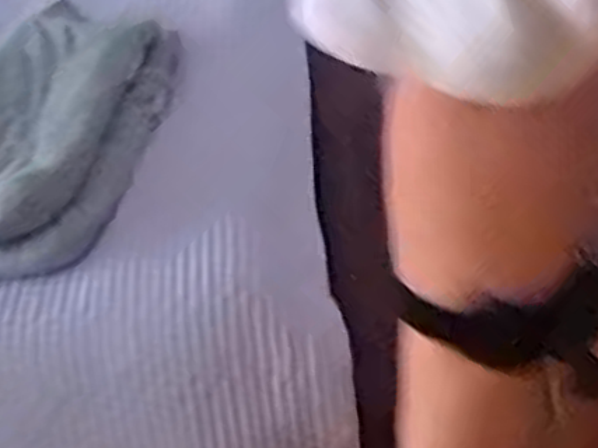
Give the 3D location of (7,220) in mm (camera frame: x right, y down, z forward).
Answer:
(-232, -1, 815)

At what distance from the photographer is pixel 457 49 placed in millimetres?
346

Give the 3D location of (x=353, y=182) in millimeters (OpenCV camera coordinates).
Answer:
(52, -38, 913)

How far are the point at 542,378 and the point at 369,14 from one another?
0.200m

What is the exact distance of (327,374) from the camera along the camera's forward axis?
78.8 cm

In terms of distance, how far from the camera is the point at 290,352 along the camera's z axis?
30.45 inches

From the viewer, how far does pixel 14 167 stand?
847mm

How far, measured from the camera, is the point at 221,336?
0.784 metres

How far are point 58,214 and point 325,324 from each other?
242 mm

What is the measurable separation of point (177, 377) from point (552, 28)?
0.534 m

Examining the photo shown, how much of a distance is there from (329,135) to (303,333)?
0.753ft

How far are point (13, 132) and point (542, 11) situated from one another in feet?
2.131

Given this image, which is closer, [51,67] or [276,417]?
[276,417]

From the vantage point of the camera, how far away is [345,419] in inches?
31.86

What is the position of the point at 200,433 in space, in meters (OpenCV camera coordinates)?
(-0.077, 0.165, 0.771)

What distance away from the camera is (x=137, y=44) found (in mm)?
910

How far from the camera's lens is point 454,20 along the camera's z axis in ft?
1.092

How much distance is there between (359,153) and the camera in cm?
92.7

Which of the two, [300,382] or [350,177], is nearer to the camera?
[300,382]
